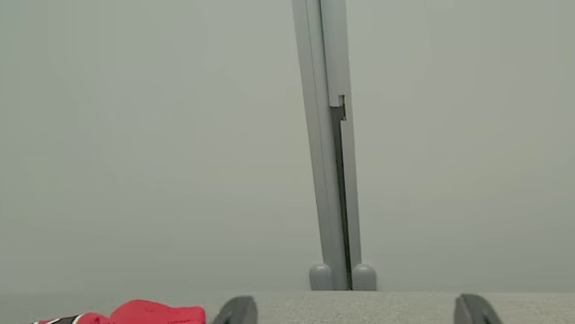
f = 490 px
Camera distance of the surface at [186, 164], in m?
Approximately 0.793 metres.
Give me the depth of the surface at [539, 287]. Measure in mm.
Approximately 697 millimetres.
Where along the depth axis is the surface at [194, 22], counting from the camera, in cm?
Approximately 73.2 centimetres.
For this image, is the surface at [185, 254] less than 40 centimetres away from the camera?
No.
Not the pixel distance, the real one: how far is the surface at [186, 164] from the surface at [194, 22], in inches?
Approximately 8.3 inches.
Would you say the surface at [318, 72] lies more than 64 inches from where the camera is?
No.
